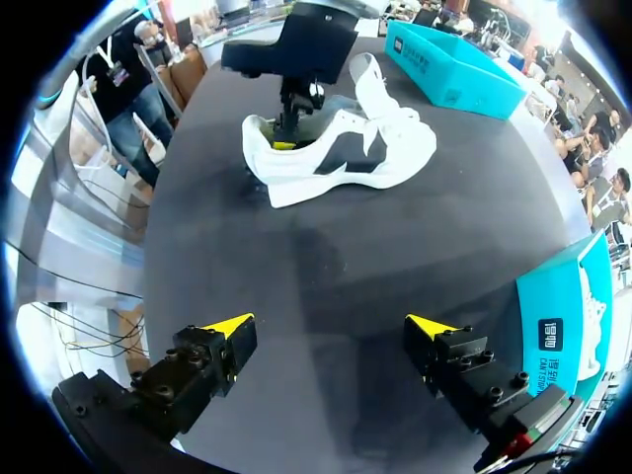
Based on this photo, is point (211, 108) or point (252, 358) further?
point (211, 108)

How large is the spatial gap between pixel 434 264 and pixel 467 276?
60 mm

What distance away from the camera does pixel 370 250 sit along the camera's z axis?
0.882 ft

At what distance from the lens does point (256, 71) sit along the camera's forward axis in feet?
0.413

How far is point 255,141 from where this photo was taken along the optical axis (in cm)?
19.4

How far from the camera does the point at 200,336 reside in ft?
0.225

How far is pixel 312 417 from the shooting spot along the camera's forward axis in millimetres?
203

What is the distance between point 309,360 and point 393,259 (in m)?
0.170

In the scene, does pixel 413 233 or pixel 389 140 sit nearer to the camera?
pixel 389 140

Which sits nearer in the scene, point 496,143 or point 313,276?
point 313,276

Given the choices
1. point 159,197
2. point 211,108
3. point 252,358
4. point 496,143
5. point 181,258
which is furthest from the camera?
point 211,108

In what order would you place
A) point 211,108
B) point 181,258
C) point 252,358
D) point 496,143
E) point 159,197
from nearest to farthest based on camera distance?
point 252,358, point 181,258, point 159,197, point 496,143, point 211,108

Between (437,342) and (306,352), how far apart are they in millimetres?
193

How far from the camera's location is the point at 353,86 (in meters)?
0.383

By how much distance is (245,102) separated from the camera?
378 mm

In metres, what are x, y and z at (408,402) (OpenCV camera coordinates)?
(0.106, 0.216, 0.205)

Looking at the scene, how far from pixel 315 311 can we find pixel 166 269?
0.844 ft

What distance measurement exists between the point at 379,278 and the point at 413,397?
0.178m

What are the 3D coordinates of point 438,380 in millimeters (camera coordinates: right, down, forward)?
(50, 63, 70)

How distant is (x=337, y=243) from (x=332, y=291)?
0.063 meters

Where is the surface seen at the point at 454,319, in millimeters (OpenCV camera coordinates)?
(173, 106, 237)

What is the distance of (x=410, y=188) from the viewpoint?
0.972 ft

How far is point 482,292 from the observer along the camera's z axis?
0.805 feet
